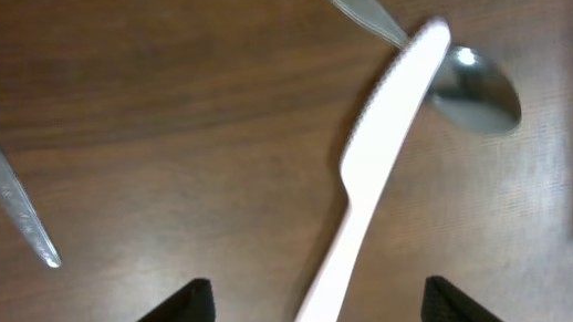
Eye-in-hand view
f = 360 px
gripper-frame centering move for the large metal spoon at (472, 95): right: 6.4 centimetres; up: 3.4 centimetres
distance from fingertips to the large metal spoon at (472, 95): 10.6 centimetres
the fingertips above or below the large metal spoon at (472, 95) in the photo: below
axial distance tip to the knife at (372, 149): 7.5 centimetres
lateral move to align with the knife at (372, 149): right: 2.3 centimetres
